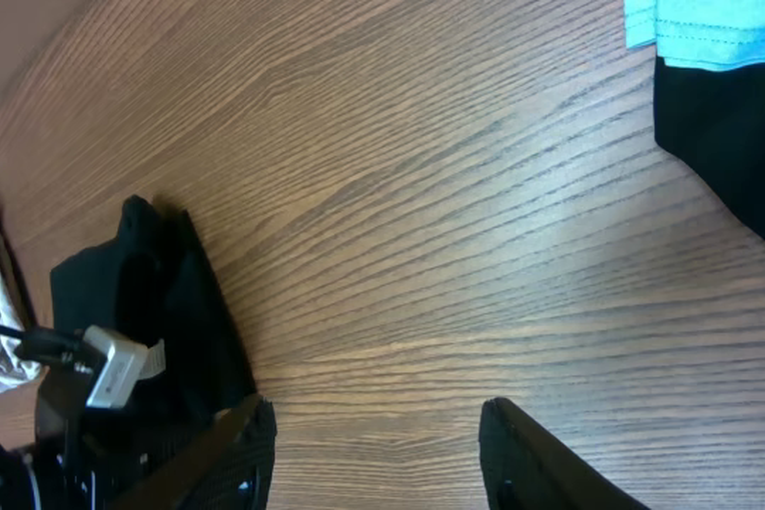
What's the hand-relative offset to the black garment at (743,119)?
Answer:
right by 16.2 cm / up by 4.1 cm / forward by 13.7 cm
